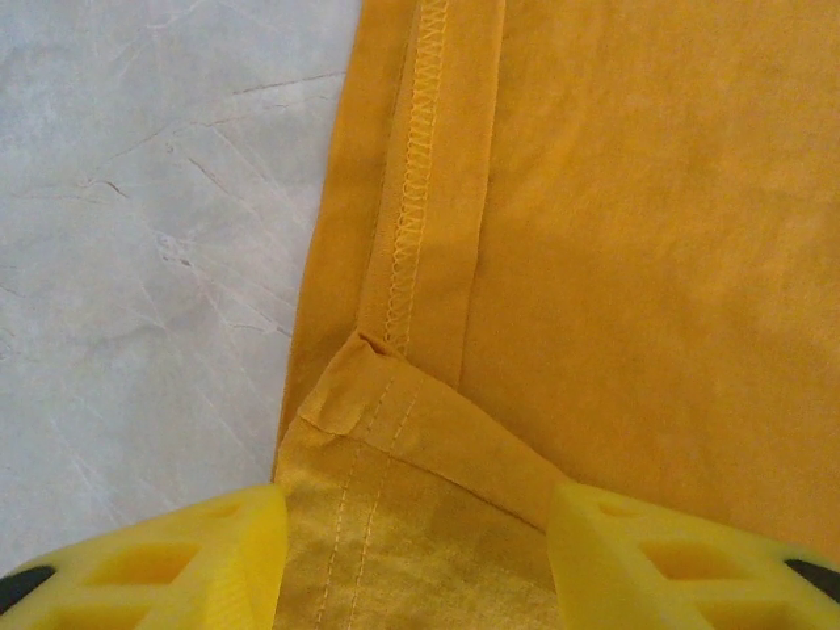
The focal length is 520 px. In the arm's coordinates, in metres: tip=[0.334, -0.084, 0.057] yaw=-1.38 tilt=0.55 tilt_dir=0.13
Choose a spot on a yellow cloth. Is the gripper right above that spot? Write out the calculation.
Yellow cloth: pixel (572, 268)
Going straight down, the gripper lands at: (414, 495)
Error right in the image ≈ 0.042 m
Error up in the image ≈ 0.051 m
Image right, in the arm's axes = (cos(yaw), sin(yaw)) = (cos(-1.38), sin(-1.38)) = (0.190, -0.982)
Image up, in the arm's axes = (-sin(yaw), cos(yaw)) = (0.982, 0.190)
Move = error right × image right + error up × image up = 0.042 × (0.190, -0.982) + 0.051 × (0.982, 0.190) = (0.058, -0.032) m
New position = tip + move = (0.334, -0.084) + (0.058, -0.032) = (0.392, -0.116) m
Distance to move = √(0.058² + (-0.032)²) = 0.066 m
Lined up (within 0.02 m)? 0.066 ≥ 0.02, so no
